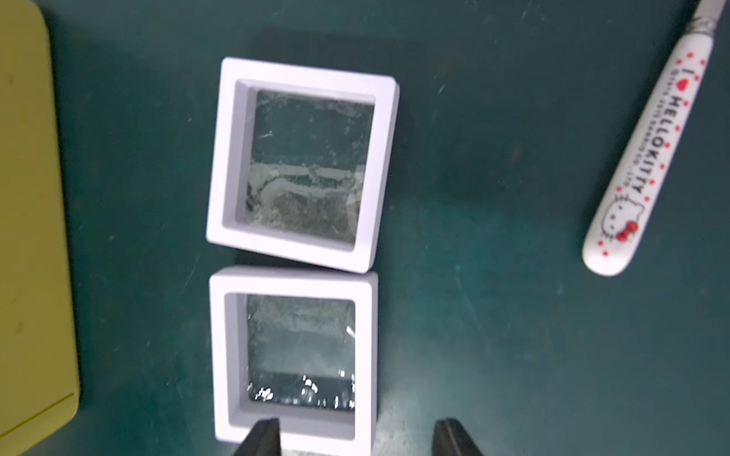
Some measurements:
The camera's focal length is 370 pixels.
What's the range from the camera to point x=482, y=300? 16.1 centimeters
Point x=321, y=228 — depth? 15.8 centimeters
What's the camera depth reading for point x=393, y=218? 16.2 centimeters
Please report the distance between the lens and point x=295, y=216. 15.9 centimeters
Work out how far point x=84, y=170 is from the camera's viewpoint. 17.8 centimeters
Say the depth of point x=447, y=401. 16.6 centimeters
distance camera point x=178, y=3 16.6 centimeters
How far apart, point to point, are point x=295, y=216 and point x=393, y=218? 4.3 centimeters
